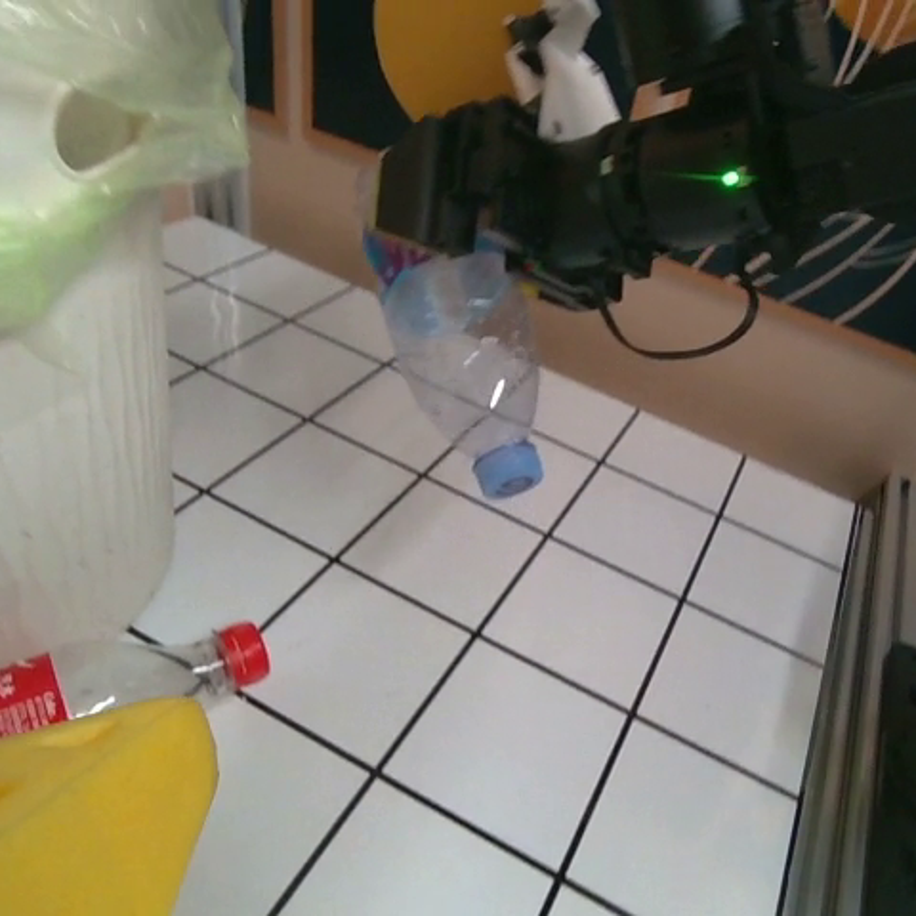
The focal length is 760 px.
<question>A pointer held at the red label located at (10, 701) should indicate the blue-capped bottle located at (455, 310). Which way in the image does it aim horizontally, left or right?</question>
<answer>Right.</answer>
<question>If someone who confuses left with right were asked to point at the object on the right here, which would they point at, the blue-capped bottle located at (455, 310) or the red label located at (10, 701)?</question>
<answer>The red label.</answer>
<question>If you convert top-origin pixel y to y-up coordinates using y' = height - y, which has the smaller y', the red label located at (10, 701) or the blue-capped bottle located at (455, 310)?</question>
<answer>The red label.</answer>
<question>With pixel rows counted downward from the top edge, which has the larger row number, the red label located at (10, 701) or the blue-capped bottle located at (455, 310)?</question>
<answer>The red label.</answer>
